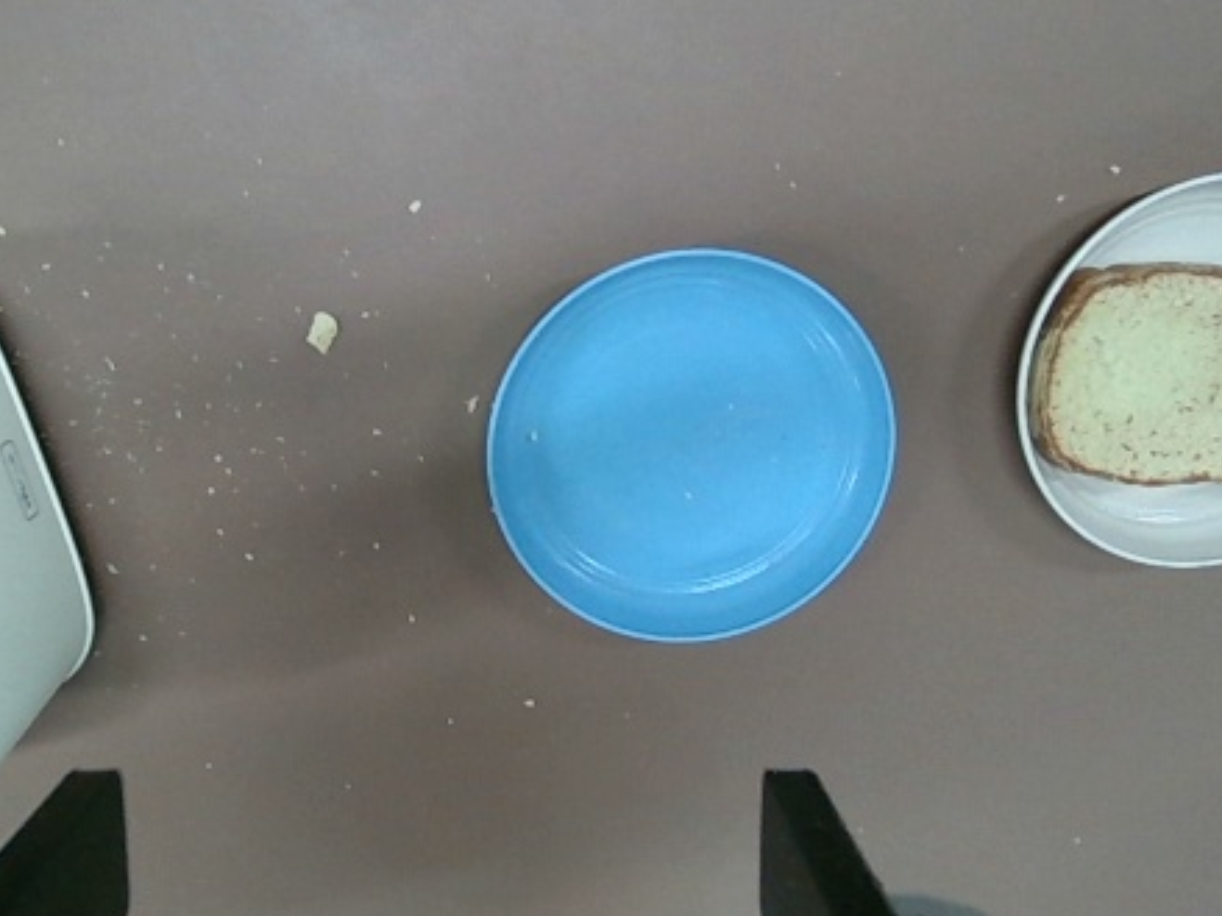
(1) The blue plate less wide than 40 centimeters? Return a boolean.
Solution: true
